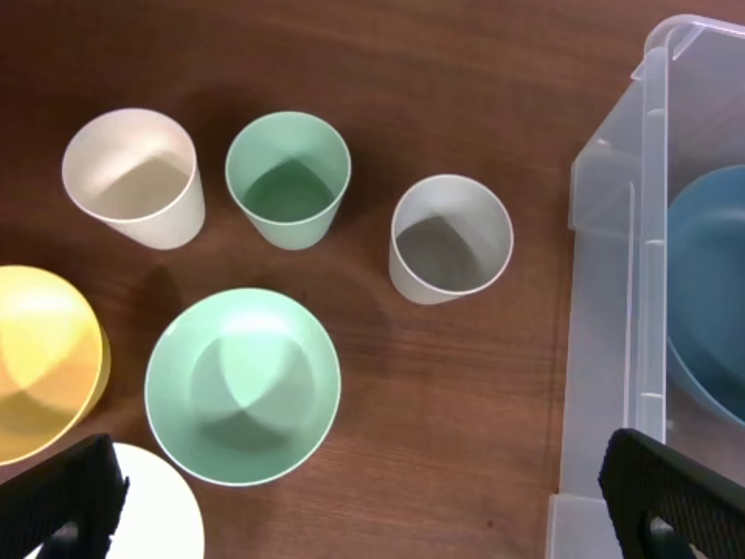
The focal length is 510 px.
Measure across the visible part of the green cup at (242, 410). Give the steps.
Actual size ≈ 12.2 cm
Opposite edges: (242, 289), (242, 485)
Size in the image = 485 - 289 = 196 px
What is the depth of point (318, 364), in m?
0.353
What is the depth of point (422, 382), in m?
0.370
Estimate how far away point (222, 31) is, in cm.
43.4
